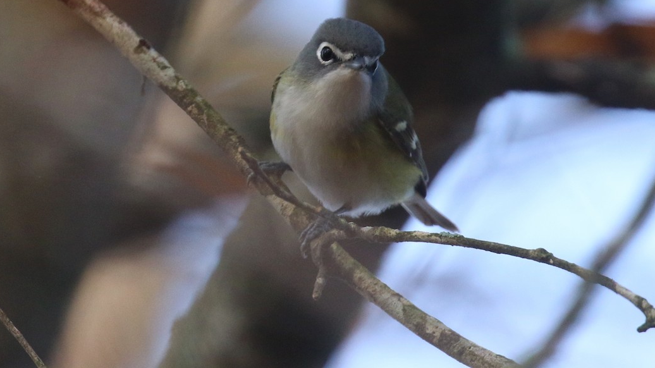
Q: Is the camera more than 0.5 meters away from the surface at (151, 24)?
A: no
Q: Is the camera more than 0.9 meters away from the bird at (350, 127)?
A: no
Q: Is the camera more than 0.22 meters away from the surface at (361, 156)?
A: yes
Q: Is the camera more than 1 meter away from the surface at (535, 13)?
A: no
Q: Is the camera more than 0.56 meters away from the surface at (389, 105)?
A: no
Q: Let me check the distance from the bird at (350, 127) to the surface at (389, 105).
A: 17 millimeters
